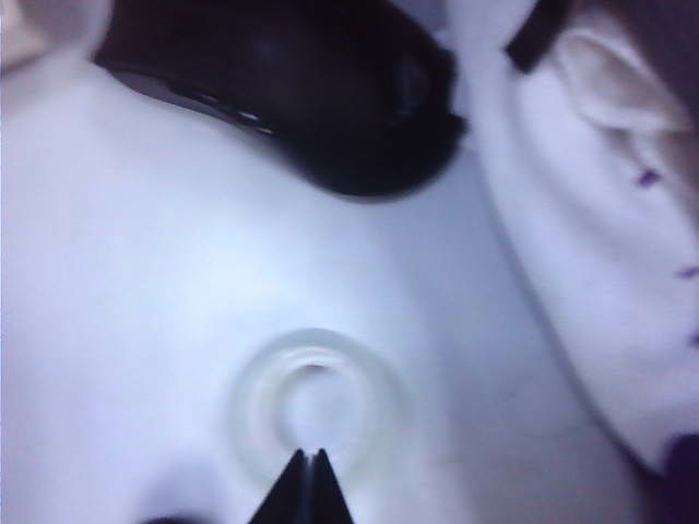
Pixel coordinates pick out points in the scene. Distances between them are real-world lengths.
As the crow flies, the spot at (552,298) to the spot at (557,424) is 42 millimeters.
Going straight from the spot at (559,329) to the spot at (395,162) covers 70 millimeters.
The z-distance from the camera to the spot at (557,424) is 148 millimeters.
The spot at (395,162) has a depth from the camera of 159 millimeters.
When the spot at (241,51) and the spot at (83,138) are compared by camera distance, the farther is the spot at (83,138).
